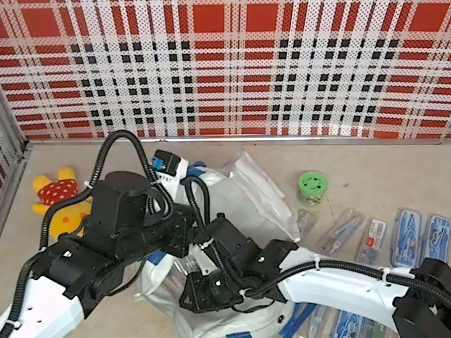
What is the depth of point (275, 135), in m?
1.287
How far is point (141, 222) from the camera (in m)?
0.592
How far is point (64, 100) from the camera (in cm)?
118.1
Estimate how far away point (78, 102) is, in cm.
119.1
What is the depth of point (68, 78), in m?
1.133
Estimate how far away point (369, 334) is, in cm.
88.9
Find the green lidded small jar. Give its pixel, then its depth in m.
(312, 184), 1.083 m
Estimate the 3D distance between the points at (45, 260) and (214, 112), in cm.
78.4
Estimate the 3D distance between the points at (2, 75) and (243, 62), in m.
0.571
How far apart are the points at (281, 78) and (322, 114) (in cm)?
17.1
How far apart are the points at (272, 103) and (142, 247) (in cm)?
70.6
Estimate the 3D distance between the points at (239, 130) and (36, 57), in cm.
53.6
